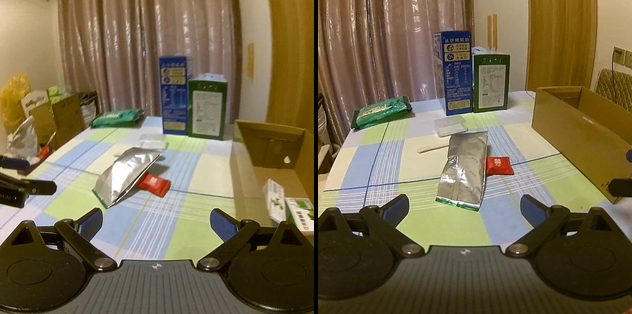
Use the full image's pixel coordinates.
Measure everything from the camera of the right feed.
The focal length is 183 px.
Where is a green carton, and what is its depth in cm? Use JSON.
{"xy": [491, 81], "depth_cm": 55.9}
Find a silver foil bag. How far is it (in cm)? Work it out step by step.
Pixel: (464, 172)
Opposite edges: (445, 164), (484, 172)
Size in the image = sqrt((484 - 445)**2 + (172 - 164)**2) = 40 px
Physical size ~ 7.7 cm
Distance = focal length * physical size / size in the image = 183 * 7.7 / 40 = 35.2 cm
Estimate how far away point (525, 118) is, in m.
0.579
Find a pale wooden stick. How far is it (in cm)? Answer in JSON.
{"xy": [432, 148], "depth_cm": 45.4}
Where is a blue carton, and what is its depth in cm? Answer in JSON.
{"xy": [458, 74], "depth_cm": 52.9}
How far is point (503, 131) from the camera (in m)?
0.516
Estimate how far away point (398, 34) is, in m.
1.157
